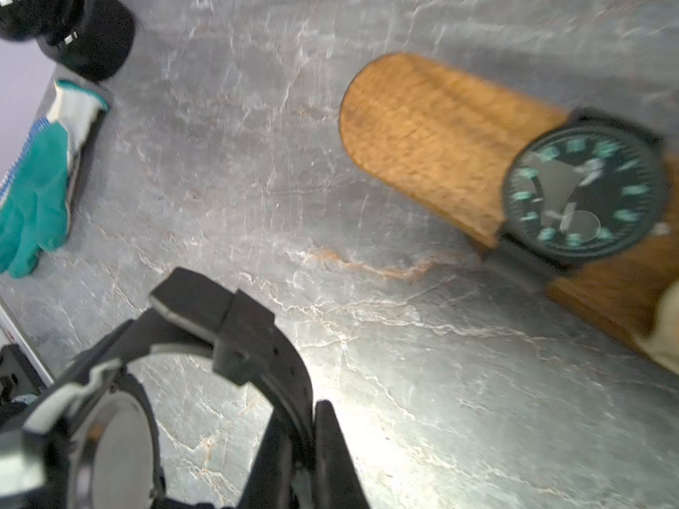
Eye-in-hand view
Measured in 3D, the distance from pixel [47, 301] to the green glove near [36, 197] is 10.6cm.
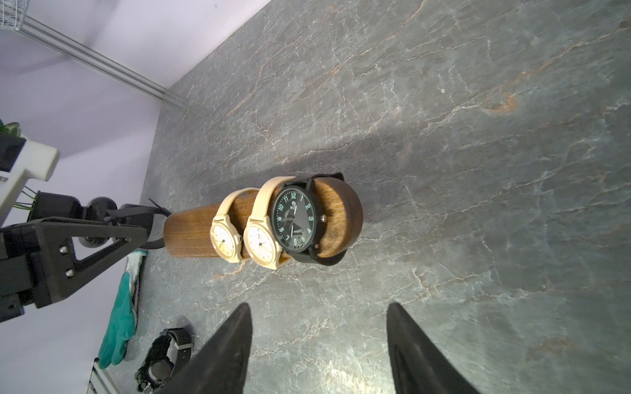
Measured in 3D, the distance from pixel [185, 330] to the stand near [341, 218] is 36.1cm.
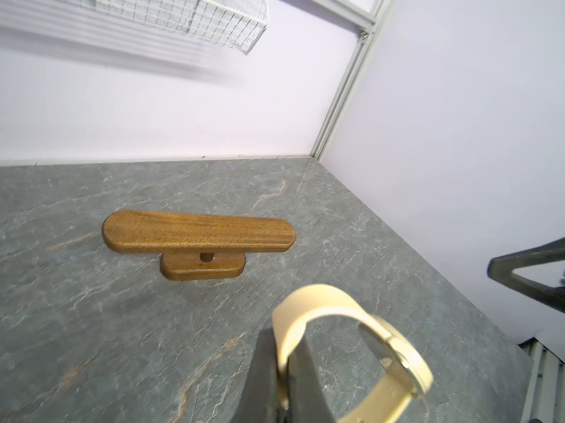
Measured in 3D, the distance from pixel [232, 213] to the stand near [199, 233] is 17.5cm.
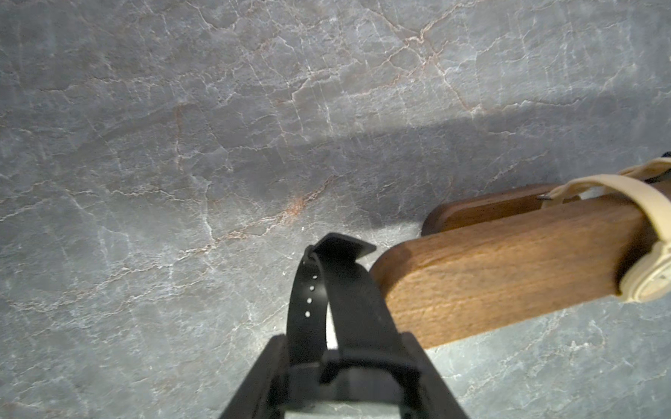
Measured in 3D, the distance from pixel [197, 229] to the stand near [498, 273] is 18.4cm.
